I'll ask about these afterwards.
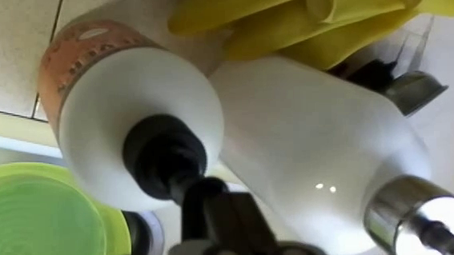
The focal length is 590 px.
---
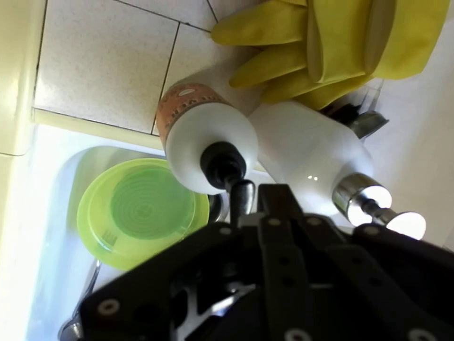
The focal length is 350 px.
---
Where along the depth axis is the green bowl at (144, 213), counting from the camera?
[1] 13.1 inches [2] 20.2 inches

[2]

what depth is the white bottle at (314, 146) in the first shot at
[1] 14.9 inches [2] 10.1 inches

[2]

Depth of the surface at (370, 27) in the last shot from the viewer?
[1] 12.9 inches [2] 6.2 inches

[1]

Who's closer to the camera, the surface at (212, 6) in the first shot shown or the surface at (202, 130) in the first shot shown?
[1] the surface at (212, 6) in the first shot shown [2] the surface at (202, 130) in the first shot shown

[2]

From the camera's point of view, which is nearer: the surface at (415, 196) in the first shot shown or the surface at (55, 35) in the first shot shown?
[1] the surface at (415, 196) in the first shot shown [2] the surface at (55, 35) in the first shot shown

[1]

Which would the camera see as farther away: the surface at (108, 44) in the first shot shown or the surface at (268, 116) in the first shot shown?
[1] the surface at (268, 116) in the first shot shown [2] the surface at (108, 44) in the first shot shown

[1]

